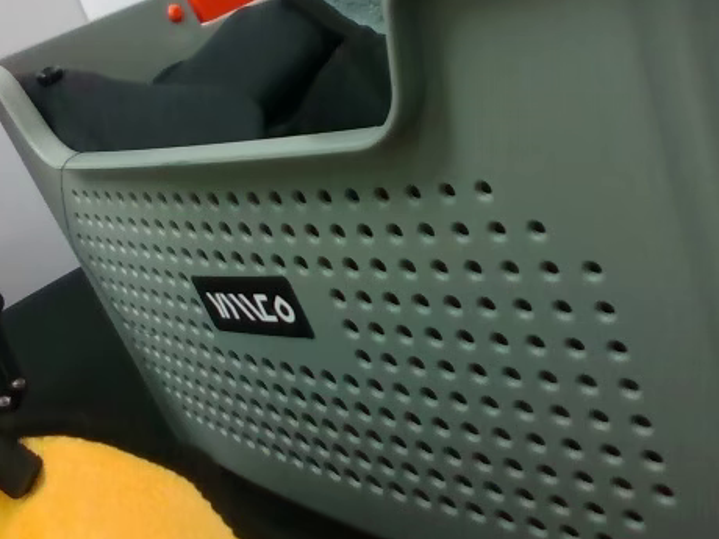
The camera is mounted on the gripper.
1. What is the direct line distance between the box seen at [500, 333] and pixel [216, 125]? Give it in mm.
126 millimetres.
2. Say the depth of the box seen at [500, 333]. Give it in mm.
231 millimetres.
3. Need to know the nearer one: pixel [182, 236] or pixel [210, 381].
Pixel [182, 236].
